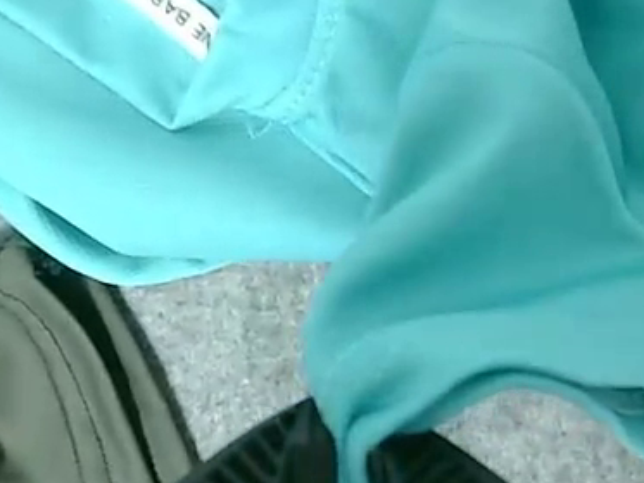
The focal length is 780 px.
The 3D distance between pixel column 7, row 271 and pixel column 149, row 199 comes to 45 mm.
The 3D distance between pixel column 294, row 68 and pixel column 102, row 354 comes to 89 mm.
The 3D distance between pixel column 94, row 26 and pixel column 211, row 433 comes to 105 mm.
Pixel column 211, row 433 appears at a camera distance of 210 mm.
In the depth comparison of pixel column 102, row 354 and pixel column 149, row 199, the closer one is pixel column 149, row 199.
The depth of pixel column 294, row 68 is 172 mm.
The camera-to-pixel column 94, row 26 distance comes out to 178 mm.
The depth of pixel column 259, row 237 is 176 mm.
